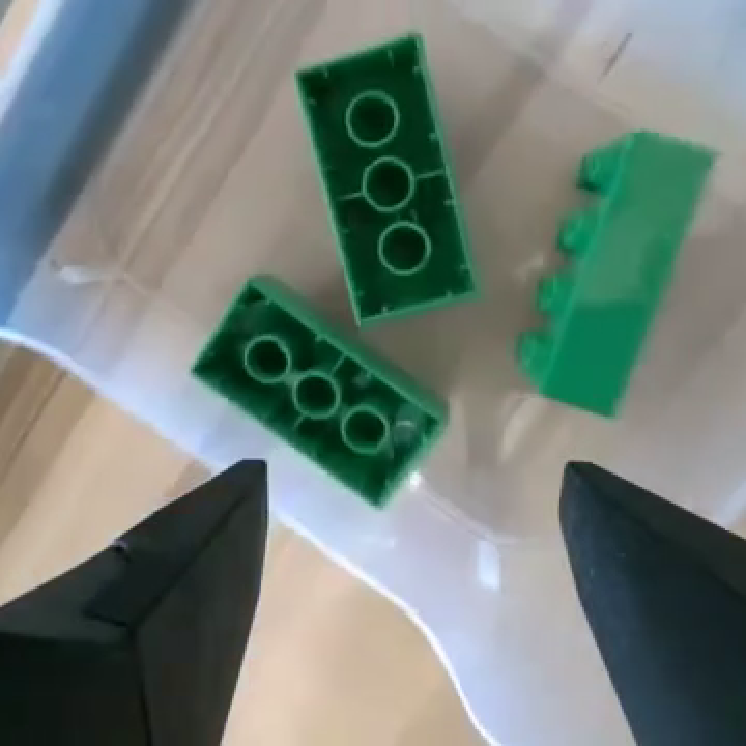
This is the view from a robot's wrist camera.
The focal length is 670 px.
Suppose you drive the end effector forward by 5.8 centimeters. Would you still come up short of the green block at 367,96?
yep
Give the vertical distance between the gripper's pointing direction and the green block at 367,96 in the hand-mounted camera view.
For the arm to point straight at the green block at 367,96, its up/down shift in the gripper's own frame is 6.4 centimeters up.
